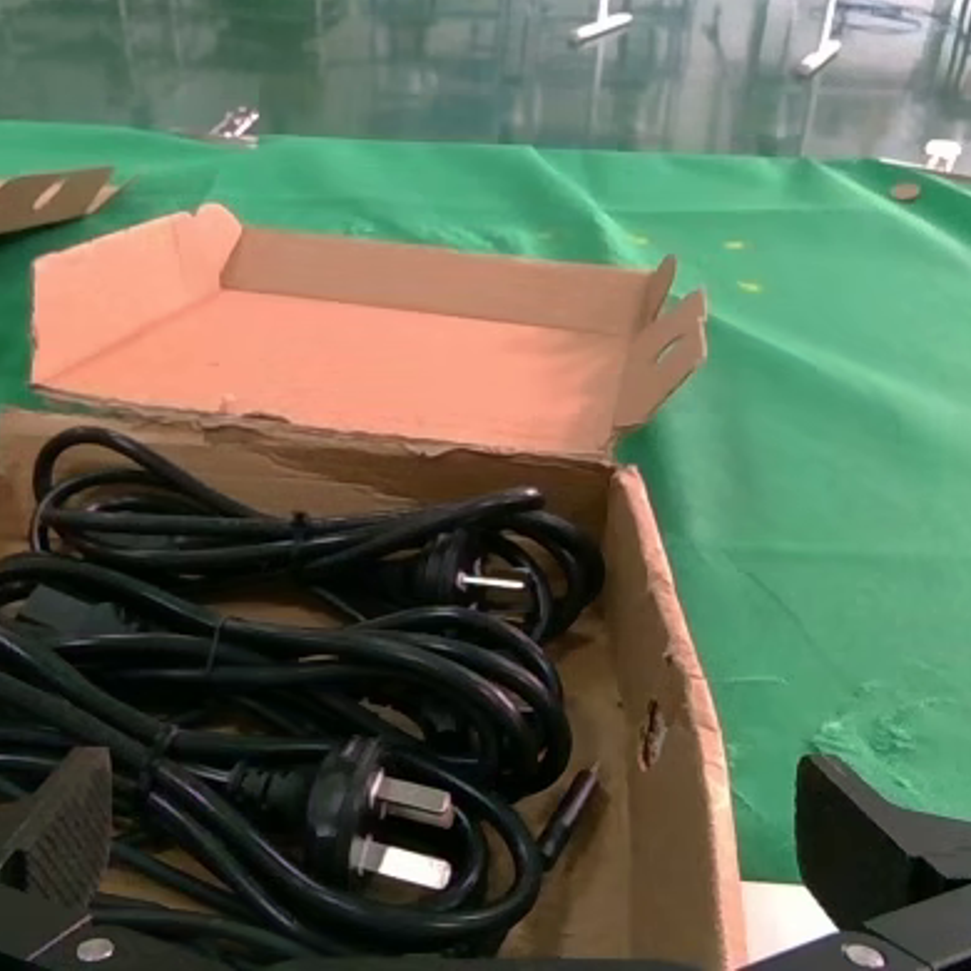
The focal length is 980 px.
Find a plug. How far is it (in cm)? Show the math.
Location: (332, 807)
Opposite edges: (241, 805), (455, 817)
Span in pixels = √((455 − 241)² + (817 − 805)²) = 214 px
Actual span ≈ 5.3 cm
Distance = focal length × actual span ÷ span in pixels = 980 × 5.3 ÷ 214 = 24.3 cm
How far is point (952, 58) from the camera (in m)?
3.388
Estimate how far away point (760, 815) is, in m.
0.262
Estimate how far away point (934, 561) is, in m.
0.345
